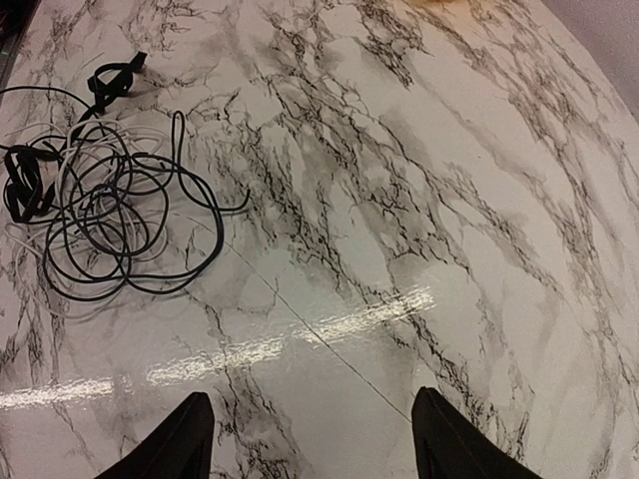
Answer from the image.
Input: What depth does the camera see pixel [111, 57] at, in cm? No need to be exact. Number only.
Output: 26
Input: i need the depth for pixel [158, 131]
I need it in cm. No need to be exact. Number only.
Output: 23
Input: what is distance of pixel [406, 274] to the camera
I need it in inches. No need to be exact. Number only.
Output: 8
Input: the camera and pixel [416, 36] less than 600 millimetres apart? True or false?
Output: True.
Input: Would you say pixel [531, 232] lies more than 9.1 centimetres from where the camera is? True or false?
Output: True.
